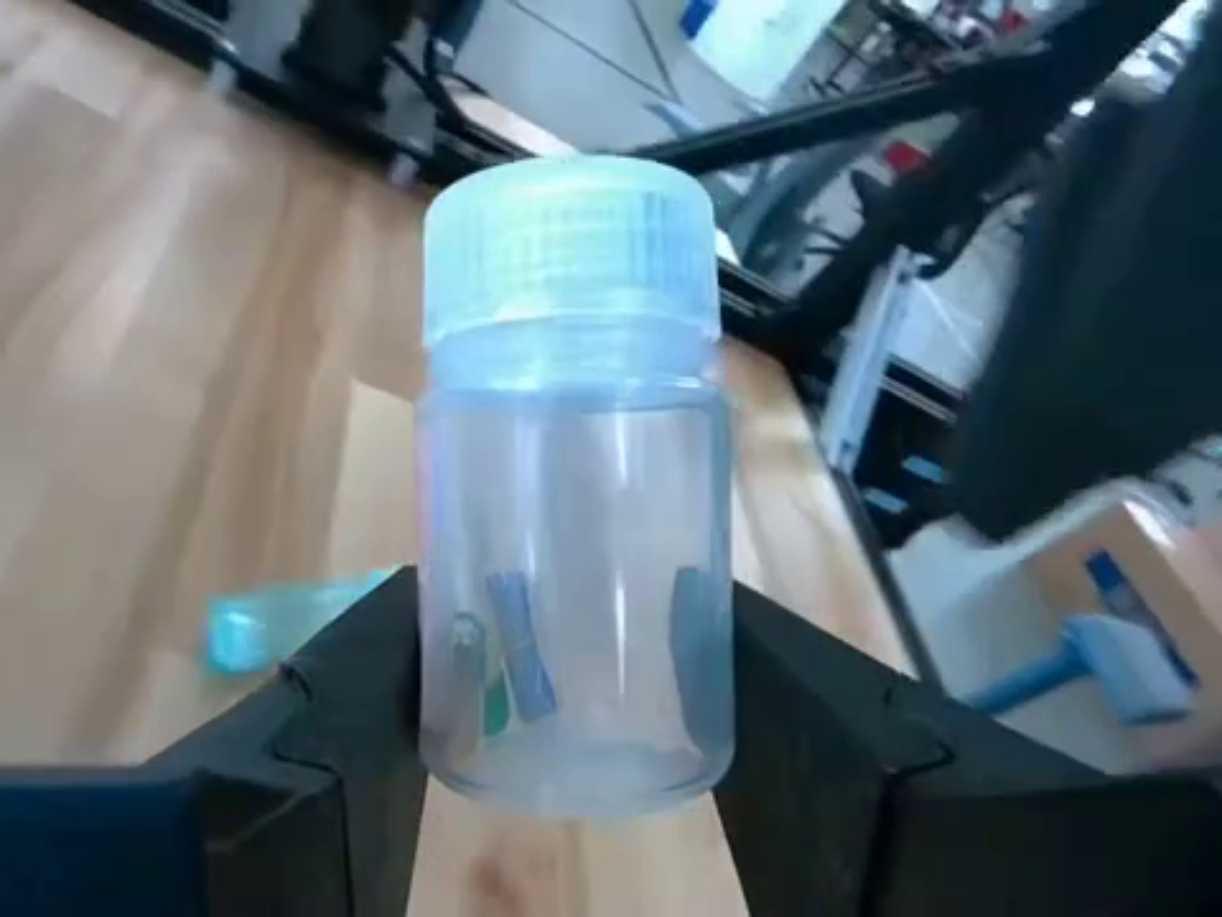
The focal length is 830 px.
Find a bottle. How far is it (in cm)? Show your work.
Location: (571, 411)
Edges: (571, 159), (577, 816)
Apparent span = √((577 - 571)² + (816 - 159)²) = 657 px
Physical span ≈ 6.4 cm
Depth = focal length · physical span / apparent span = 830 · 6.4 / 657 = 8.1 cm
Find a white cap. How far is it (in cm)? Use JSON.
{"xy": [571, 238], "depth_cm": 8.1}
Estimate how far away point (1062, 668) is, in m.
0.93
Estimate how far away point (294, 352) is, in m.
0.34
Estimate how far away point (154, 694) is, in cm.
22.2
